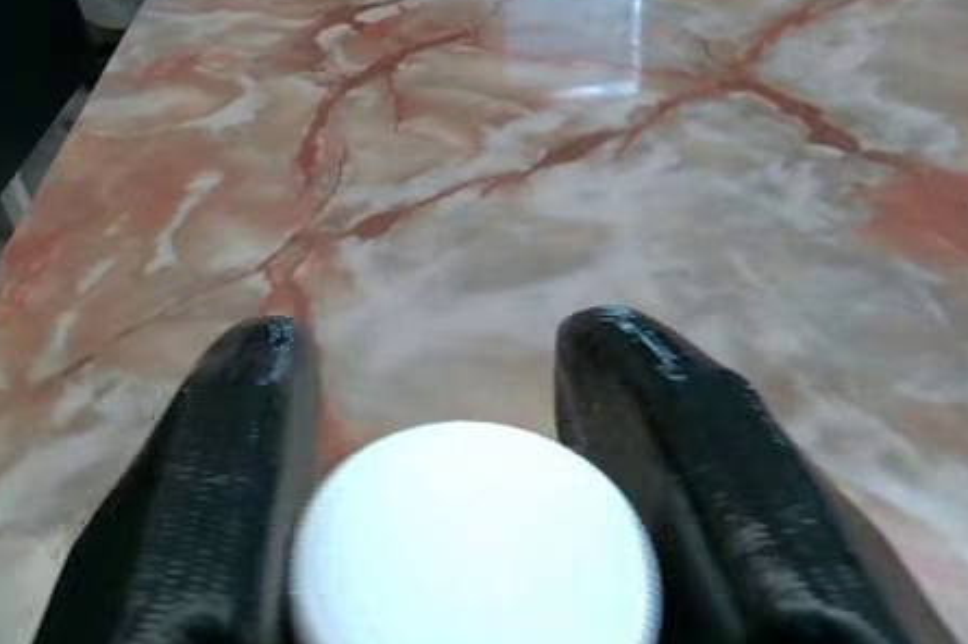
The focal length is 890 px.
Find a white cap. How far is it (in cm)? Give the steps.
Location: (477, 573)
Edge pixels: (292, 612), (658, 612)
Apparent span = 658 − 292 = 366 px
Actual span ≈ 2.6 cm
Distance = focal length × actual span / apparent span = 890 × 2.6 / 366 = 6.3 cm
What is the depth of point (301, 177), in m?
0.396
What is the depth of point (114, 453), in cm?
27.8
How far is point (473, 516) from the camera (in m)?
0.069
